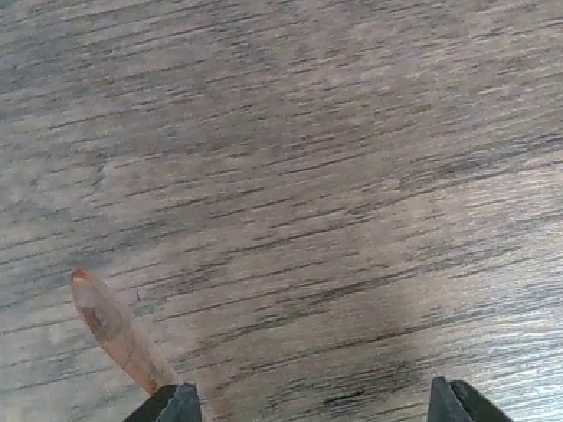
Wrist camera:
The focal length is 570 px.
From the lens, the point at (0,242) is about 11.3 cm away.
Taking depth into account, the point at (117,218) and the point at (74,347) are 2.8 cm apart.
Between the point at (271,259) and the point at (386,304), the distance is 2.3 cm.
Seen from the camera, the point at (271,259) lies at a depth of 10.7 cm.
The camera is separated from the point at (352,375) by 10.7 cm.
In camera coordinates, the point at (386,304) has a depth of 10.5 cm.
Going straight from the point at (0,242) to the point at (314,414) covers 7.0 cm.
